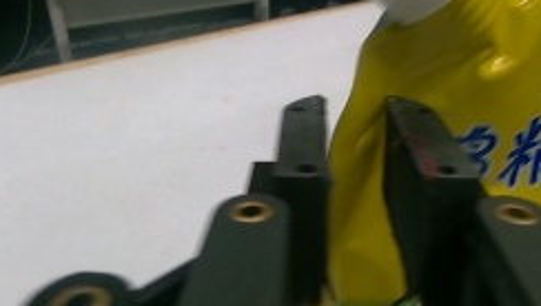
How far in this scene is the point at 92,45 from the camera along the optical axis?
1649mm

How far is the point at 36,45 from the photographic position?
5.361 feet

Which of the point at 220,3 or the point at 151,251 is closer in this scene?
the point at 151,251

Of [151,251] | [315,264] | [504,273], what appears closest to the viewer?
[504,273]

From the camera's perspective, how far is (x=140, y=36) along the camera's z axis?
170.6 cm

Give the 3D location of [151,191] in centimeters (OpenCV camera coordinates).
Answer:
(-7.3, 2.3, 30.9)

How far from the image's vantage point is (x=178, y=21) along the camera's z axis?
173.3 centimetres

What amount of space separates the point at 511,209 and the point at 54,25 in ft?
5.63

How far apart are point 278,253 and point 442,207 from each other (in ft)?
0.10

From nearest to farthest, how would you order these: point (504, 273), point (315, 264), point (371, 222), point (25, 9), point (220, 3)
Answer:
point (504, 273) < point (315, 264) < point (371, 222) < point (25, 9) < point (220, 3)

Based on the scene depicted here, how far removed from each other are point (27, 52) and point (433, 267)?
5.901ft

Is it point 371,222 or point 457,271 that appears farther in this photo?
point 371,222

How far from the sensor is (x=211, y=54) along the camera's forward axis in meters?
0.47

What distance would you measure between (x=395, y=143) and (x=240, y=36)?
1.434ft

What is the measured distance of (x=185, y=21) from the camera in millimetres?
1744

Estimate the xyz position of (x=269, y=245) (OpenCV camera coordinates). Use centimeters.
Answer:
(0.0, 1.2, 6.6)

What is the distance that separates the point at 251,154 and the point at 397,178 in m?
0.25

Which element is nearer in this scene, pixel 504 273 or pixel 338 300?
pixel 504 273

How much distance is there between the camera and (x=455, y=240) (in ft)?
0.25

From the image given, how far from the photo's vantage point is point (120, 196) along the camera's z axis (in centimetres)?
30.6

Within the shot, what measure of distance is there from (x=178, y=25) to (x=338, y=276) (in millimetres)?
1730

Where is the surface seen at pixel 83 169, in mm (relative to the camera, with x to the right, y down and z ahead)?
(-122, 10, 327)

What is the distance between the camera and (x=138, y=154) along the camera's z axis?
1.116ft
